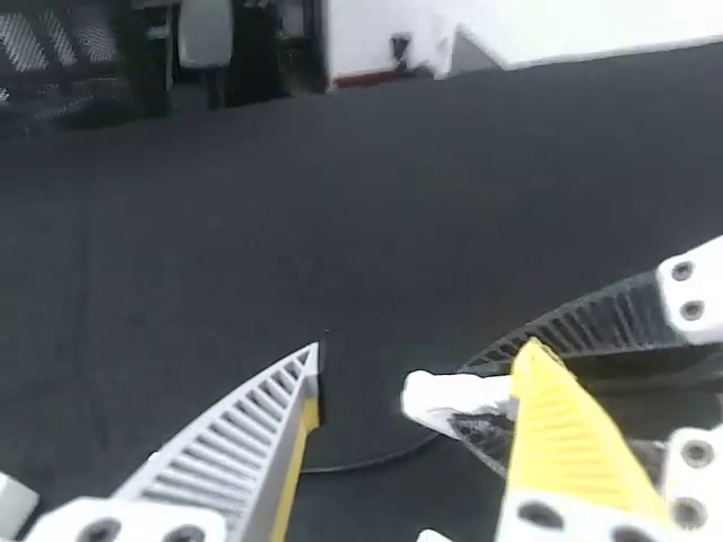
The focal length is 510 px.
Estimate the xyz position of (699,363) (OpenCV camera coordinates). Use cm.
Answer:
(8.7, 2.4, 12.7)

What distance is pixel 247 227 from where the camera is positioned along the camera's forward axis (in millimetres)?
350

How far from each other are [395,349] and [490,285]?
75mm

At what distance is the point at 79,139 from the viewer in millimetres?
417

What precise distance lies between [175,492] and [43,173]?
390mm

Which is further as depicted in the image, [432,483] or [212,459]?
[432,483]

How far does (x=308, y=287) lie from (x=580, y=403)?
23.0cm

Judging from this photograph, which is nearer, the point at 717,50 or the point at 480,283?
the point at 480,283

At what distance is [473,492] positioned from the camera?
0.239 meters

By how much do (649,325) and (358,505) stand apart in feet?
0.524

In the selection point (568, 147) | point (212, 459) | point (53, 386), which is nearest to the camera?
point (212, 459)

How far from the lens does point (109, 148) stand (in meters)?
0.408

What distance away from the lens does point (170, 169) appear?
0.390 meters

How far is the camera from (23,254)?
340 mm

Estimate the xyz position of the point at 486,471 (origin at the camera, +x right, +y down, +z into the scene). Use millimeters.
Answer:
(65, 98, 245)

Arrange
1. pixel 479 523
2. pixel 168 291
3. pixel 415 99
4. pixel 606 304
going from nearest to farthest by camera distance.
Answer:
pixel 606 304, pixel 479 523, pixel 168 291, pixel 415 99

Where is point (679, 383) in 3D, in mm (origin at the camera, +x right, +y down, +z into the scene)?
(85, 31, 133)

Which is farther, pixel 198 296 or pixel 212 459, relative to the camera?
pixel 198 296

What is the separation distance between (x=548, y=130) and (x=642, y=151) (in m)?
0.070

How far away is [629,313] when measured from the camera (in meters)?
0.135

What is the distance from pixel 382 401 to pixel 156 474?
7.77 inches

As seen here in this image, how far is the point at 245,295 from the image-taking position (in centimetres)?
31.4

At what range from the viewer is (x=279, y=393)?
103 millimetres
